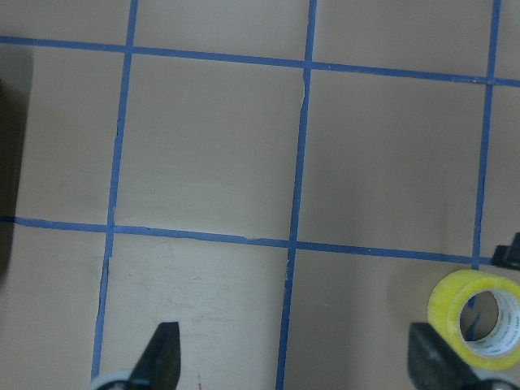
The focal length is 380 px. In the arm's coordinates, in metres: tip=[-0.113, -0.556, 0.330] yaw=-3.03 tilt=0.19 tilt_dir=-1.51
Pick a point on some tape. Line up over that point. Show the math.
Tape: pixel (497, 351)
Going straight down, the gripper lands at: (272, 259)
Gap right in the picture ≈ 0.272 m
Gap up in the picture ≈ -0.113 m
Picture right, in the arm's axes = (cos(yaw), sin(yaw)) = (cos(-3.03), sin(-3.03)) = (-0.994, -0.111)
Picture up, in the arm's axes = (-sin(yaw), cos(yaw)) = (0.111, -0.994)
Move = gap right × picture right + gap up × picture up = 0.272 × (-0.994, -0.111) + (-0.113) × (0.111, -0.994) = (-0.283, 0.082) m
New position = tip + move = (-0.113, -0.556) + (-0.283, 0.082) = (-0.396, -0.474) m
Length of the move = √((-0.283)² + 0.082²) = 0.295 m
Already lined up (within 0.02 m)? 0.295 ≥ 0.02, so no
